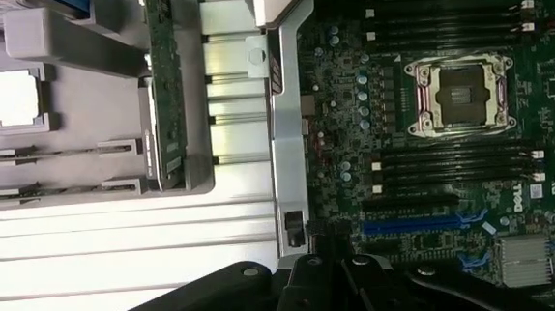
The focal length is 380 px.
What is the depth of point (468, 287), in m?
0.095
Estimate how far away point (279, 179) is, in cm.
20.3
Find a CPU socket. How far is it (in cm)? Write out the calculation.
Position in the image: (460, 90)
Edge pixels: (417, 98), (505, 92)
Size in pixels = √((505 - 417)² + (98 - 92)²) = 88 px
Actual size ≈ 8.3 cm
Distance from the camera = focal length × actual size / size in pixels = 380 × 8.3 / 88 = 35.8 cm
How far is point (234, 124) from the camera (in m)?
0.370
